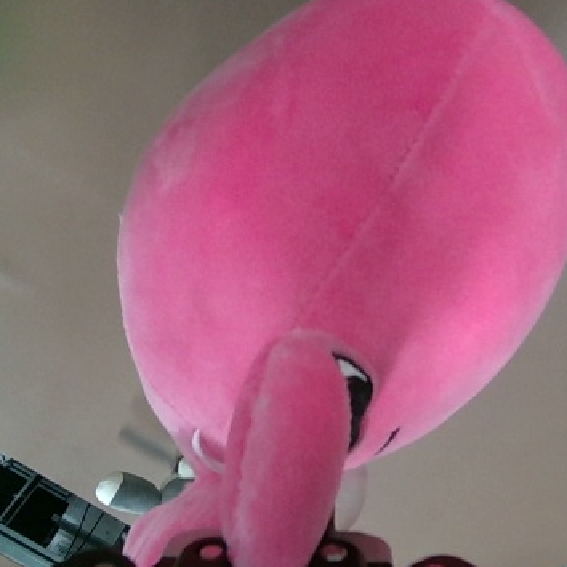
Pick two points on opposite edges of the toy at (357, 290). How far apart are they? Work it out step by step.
True span ≈ 11.1 cm
Endpoints: (152, 143), (486, 383)
Span in the image = √((486 - 152)² + (383 - 143)²) = 411 px
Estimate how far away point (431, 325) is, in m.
0.14
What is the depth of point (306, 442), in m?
0.12
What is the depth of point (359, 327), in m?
0.14
